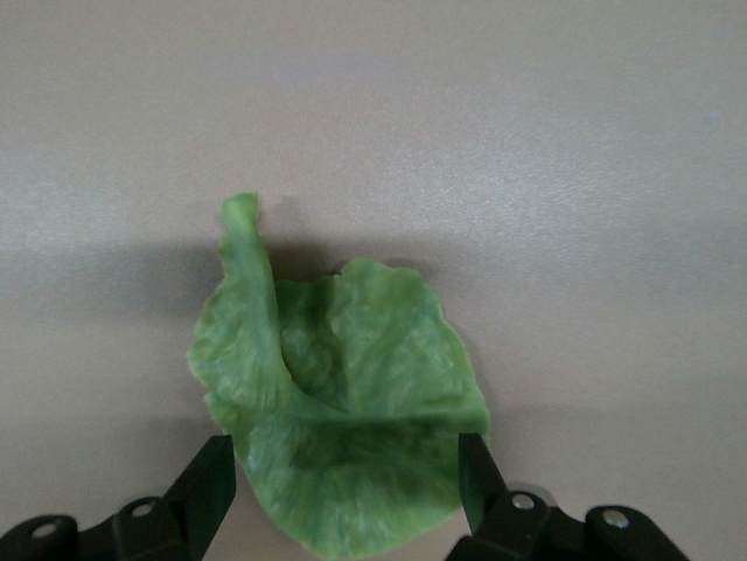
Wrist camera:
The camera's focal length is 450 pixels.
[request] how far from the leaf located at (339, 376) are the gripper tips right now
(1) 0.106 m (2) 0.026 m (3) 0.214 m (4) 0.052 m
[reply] (2) 0.026 m
